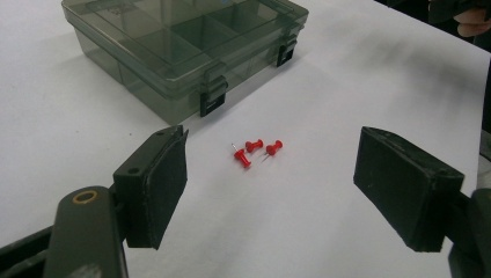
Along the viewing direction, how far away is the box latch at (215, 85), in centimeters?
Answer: 19.6 cm
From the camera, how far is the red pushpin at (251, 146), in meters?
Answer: 0.199 m
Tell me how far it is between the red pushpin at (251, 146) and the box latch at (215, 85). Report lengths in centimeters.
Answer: 5.6 cm
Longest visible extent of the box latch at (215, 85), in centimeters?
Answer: 4.2 cm
